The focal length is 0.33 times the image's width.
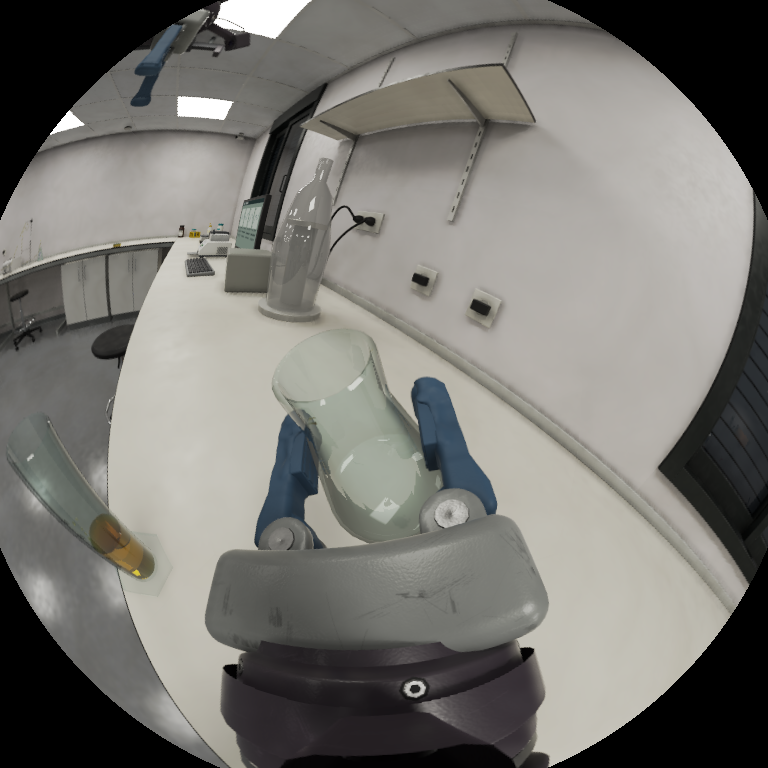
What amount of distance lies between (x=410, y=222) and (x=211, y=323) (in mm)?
689

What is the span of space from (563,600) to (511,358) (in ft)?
1.82

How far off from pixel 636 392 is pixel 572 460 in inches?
9.05

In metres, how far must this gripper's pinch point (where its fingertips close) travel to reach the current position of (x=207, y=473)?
0.23

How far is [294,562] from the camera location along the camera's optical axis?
4.1 cm

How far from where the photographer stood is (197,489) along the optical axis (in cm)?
20.4

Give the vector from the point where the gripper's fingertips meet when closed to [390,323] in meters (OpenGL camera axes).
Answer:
(0.033, 0.226, -0.742)

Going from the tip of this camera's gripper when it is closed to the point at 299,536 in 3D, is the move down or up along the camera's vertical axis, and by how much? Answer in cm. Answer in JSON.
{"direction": "down", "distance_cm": 3.0}

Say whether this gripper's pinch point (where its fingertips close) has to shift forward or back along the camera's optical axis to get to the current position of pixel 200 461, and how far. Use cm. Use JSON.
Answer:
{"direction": "forward", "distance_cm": 11.1}

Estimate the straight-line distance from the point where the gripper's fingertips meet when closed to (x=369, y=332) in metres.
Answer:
0.64

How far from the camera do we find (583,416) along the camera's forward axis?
1.561 ft

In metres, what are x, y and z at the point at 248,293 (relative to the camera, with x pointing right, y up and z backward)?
(-0.478, 0.319, -0.760)

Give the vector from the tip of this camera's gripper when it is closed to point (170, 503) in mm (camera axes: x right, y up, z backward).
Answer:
(-213, -110, -52)

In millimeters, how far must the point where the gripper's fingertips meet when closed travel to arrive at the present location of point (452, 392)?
481

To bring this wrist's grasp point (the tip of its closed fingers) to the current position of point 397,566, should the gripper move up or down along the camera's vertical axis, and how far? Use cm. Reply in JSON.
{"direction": "down", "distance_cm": 1.9}

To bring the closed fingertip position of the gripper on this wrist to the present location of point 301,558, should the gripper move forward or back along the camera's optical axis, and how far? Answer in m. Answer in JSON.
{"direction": "back", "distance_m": 0.080}

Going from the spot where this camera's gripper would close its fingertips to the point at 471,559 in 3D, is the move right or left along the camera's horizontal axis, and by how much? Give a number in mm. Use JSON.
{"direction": "right", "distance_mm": 25}

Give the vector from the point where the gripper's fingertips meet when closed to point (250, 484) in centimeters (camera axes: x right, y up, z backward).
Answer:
(-13.9, -9.8, -11.7)

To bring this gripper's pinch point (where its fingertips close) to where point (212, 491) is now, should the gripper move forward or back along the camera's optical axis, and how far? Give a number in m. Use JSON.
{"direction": "forward", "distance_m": 0.089}

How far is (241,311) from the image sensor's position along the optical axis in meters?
0.61
